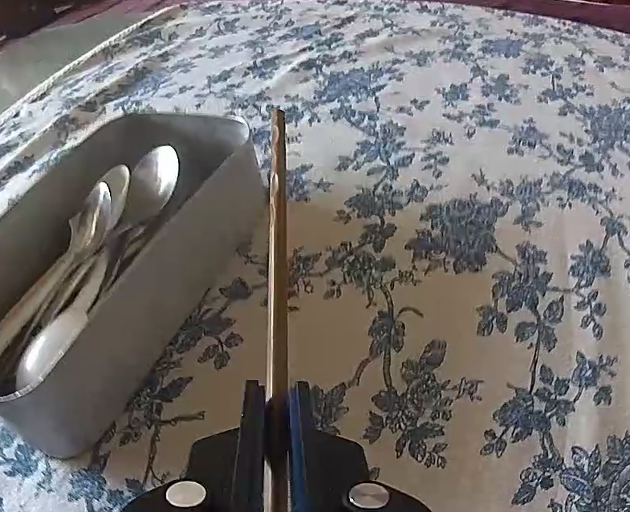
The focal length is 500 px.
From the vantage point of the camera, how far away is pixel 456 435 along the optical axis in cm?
18.8

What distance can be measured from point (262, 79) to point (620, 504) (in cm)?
44.1

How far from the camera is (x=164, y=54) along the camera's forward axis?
562 millimetres

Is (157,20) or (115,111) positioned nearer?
(115,111)

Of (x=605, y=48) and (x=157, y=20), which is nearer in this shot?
(x=605, y=48)

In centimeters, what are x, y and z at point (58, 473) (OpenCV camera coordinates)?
(-11.6, 9.9, 18.8)

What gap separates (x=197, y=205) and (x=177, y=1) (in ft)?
4.245

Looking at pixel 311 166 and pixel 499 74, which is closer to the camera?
pixel 311 166

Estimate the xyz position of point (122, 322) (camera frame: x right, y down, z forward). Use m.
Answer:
(-0.082, 0.028, 0.199)

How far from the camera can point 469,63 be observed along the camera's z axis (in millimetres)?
441

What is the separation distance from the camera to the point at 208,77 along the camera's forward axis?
1.582 ft

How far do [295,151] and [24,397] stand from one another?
252 mm

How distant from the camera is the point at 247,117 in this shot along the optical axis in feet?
1.309

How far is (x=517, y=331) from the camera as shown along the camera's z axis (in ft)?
0.723

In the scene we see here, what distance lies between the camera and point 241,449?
3.58 inches

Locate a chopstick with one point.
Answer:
(277, 249)

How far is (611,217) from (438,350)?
0.508 feet

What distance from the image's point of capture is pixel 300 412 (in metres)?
0.105
